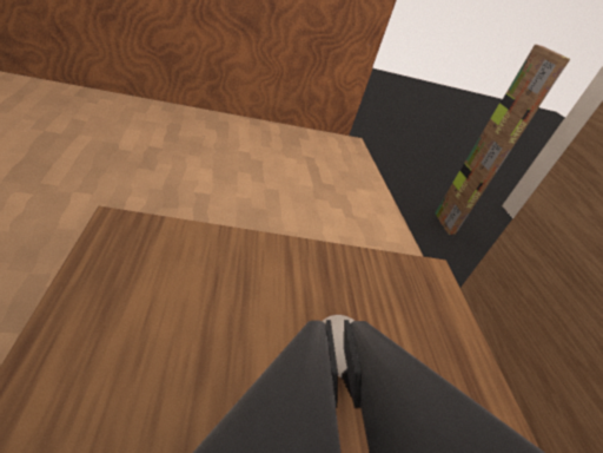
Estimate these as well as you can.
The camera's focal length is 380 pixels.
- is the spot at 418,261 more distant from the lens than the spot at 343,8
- Nope.
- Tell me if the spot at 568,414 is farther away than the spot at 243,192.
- Yep.
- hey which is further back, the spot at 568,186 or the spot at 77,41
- The spot at 568,186.
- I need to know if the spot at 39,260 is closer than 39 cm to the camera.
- Yep.
